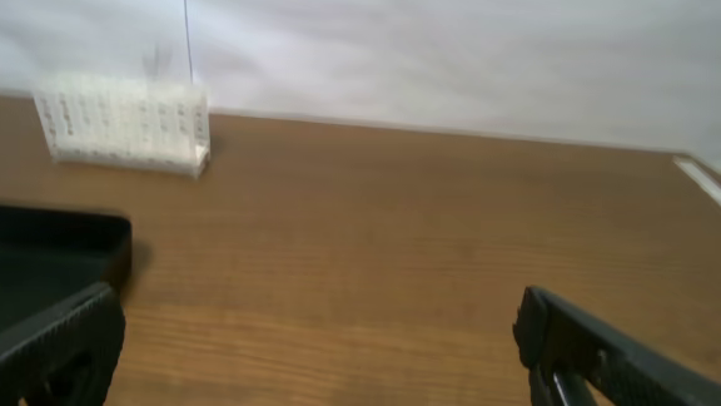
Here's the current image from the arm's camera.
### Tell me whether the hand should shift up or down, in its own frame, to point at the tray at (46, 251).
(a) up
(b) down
b

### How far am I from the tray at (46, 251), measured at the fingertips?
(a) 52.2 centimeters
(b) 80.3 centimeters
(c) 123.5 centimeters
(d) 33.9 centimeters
d

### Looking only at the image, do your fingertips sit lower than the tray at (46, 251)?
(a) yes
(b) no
a

